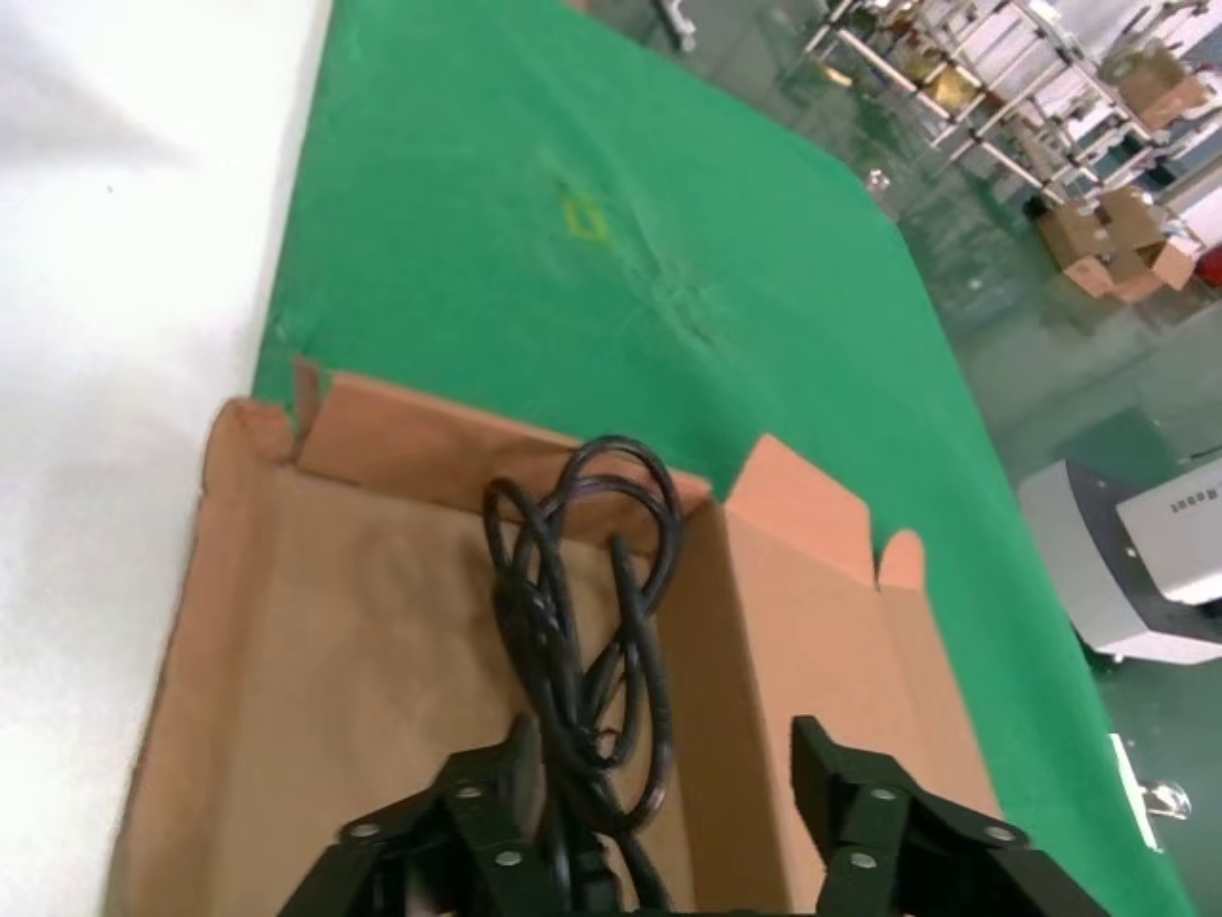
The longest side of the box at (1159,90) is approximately 33.2 centimeters.
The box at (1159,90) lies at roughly 352.2 centimeters from the camera.
